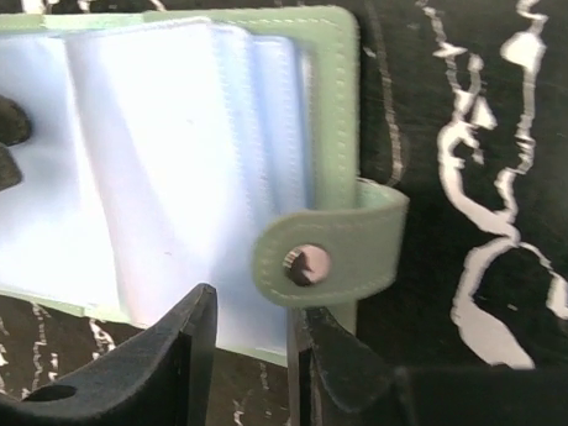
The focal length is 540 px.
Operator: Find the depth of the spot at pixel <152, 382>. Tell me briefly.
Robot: Roughly 0.078 m from the viewpoint.
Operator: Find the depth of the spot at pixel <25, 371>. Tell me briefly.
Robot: Roughly 0.245 m from the viewpoint.
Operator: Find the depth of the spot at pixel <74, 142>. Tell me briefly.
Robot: Roughly 0.169 m from the viewpoint.
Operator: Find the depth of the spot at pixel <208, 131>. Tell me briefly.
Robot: Roughly 0.139 m from the viewpoint.
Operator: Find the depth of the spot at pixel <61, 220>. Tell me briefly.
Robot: Roughly 0.185 m from the viewpoint.
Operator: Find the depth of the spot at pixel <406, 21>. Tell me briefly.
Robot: Roughly 0.121 m from the viewpoint.
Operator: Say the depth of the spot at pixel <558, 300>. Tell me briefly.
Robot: Close to 0.126 m.
